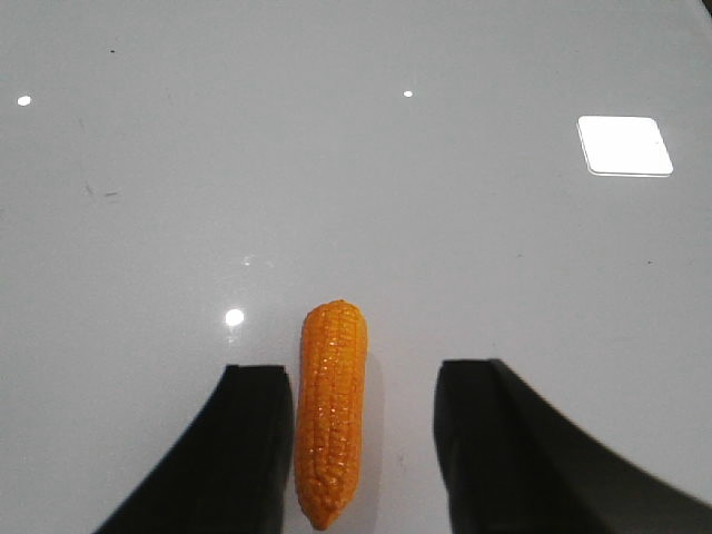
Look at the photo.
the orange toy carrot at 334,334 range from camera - 35 cm
